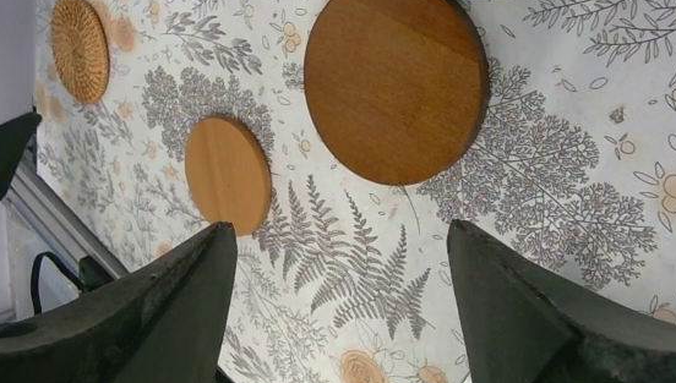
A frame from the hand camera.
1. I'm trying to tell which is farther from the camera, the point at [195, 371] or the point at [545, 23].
the point at [545, 23]
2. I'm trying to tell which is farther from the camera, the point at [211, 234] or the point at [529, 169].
the point at [529, 169]
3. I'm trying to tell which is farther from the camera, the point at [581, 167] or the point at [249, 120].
the point at [249, 120]
